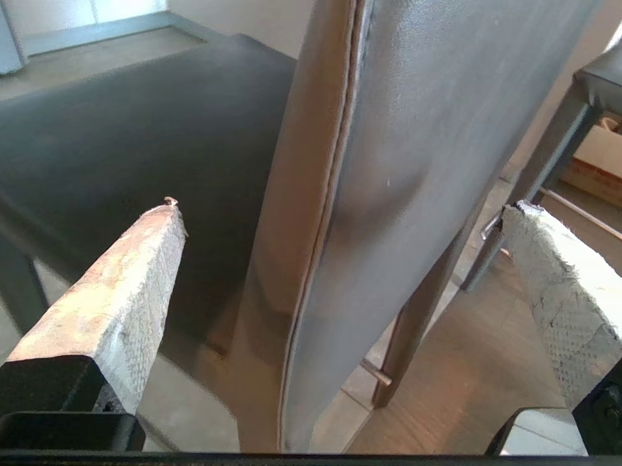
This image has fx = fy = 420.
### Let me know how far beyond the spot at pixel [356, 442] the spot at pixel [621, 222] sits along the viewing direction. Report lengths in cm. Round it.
61 cm

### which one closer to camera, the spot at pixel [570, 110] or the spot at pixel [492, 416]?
The spot at pixel [570, 110]

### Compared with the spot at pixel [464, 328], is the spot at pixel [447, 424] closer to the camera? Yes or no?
Yes

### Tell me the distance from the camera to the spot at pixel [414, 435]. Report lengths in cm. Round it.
79 cm

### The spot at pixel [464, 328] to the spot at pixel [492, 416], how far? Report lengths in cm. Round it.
21 cm

